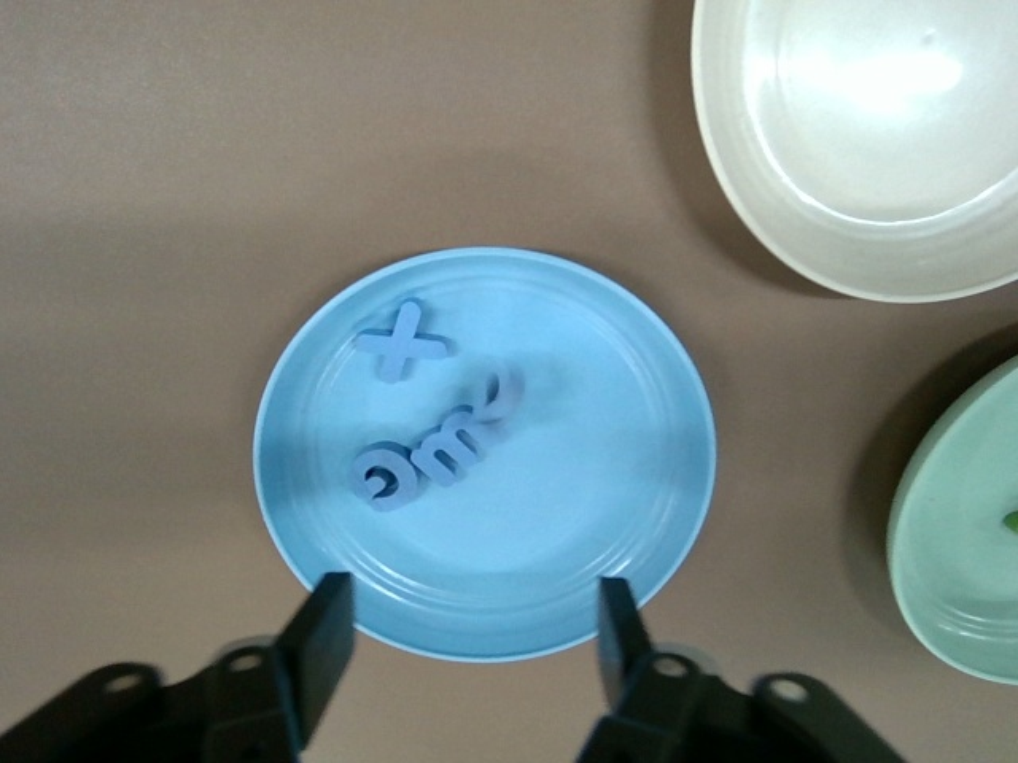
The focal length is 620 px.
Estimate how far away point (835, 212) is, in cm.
25.0
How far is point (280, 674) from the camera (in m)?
0.113
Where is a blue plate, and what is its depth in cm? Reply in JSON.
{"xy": [592, 485], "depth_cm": 29.0}
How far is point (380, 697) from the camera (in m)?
0.335
